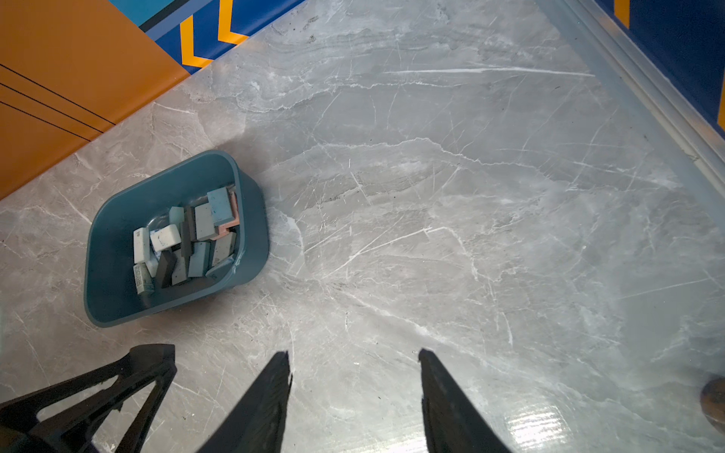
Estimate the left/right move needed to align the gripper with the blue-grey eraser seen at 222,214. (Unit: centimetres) Left by 17.0 cm.
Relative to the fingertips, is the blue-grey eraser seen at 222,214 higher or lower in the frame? Higher.
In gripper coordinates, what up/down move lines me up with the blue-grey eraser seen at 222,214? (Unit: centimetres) Down by 5.0 cm.
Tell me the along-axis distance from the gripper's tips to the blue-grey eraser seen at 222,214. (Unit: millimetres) 230 mm.
